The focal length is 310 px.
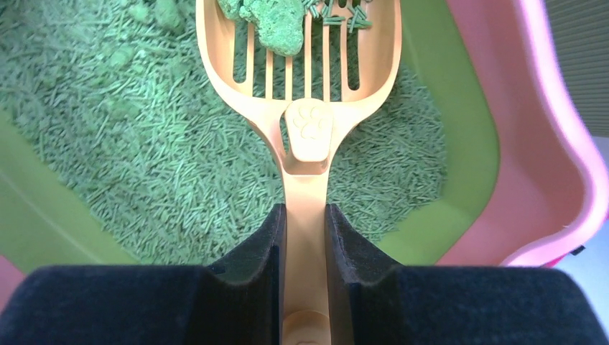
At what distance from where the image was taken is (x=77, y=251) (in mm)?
185

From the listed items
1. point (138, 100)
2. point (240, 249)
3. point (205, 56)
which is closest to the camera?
point (240, 249)

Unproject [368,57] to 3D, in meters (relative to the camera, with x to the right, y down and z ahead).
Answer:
(0.034, -0.070, 0.181)

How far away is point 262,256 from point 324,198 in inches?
2.37

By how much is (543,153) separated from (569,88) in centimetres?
17.6

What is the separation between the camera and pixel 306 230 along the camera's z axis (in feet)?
0.351

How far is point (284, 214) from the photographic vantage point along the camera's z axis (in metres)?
0.125

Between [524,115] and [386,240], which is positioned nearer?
[524,115]

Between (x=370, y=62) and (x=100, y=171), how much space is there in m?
0.184

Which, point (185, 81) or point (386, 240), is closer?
point (185, 81)

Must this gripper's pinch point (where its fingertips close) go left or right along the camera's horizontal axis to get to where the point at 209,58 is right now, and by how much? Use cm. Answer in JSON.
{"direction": "left", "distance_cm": 4.5}

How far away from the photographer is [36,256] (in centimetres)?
16.0

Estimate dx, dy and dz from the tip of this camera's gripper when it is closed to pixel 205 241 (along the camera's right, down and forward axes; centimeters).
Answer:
(-7.1, 2.9, 6.5)

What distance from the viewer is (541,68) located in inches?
5.10

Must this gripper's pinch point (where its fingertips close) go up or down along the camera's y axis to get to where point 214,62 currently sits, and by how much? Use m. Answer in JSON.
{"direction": "up", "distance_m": 0.071}

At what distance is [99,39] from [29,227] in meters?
0.117

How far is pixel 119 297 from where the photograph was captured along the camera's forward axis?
32 millimetres

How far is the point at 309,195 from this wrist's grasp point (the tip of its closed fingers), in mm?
15

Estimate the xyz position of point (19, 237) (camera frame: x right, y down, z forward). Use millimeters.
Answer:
(-149, 31, 158)

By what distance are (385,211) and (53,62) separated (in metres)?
0.245

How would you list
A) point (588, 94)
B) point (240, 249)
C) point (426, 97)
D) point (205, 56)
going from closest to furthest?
point (240, 249) → point (205, 56) → point (426, 97) → point (588, 94)

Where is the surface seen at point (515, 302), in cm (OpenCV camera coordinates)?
(2.1, 1.3, 3.2)

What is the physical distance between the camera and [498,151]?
0.662 feet

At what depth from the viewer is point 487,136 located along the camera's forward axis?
0.673 feet

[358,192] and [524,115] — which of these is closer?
[524,115]

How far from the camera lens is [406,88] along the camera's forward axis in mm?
229
